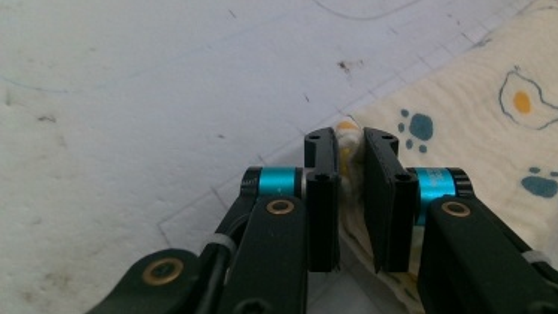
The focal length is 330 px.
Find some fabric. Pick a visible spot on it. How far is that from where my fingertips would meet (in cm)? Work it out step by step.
Where the fingertips would meet: pixel (344, 162), depth ≈ 11.4 cm
Fabric: pixel (516, 115), depth ≈ 13.5 cm
Forward = object depth - fingertip depth = 13.5 - 11.4 = 2.1 cm
Right of the fingertips ≈ 7.4 cm
Down from the fingertips ≈ -1.8 cm
Straight-line distance = √(forward² + right² + down²) = √(2.1² + 7.4² + (-1.8)²) = 7.9 cm
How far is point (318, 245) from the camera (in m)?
0.077
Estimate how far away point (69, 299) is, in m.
0.086
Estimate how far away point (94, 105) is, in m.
0.115
